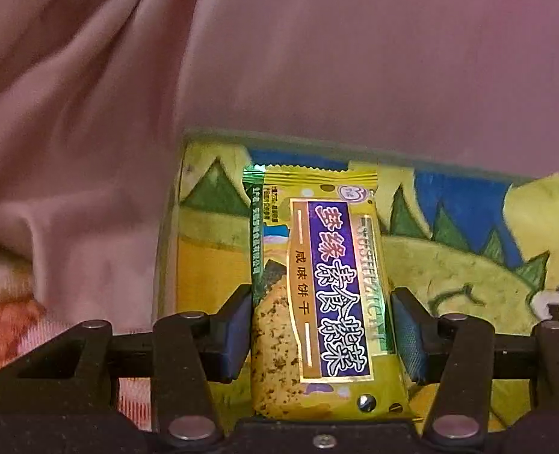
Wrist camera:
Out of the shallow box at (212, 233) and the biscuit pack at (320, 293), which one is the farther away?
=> The shallow box
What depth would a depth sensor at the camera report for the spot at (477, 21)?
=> About 29.6 centimetres
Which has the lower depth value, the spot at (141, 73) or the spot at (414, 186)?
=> The spot at (141, 73)
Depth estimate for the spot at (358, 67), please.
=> About 29.2 centimetres
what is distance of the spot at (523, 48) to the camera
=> About 32.4 centimetres
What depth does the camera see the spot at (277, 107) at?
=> About 29.7 centimetres
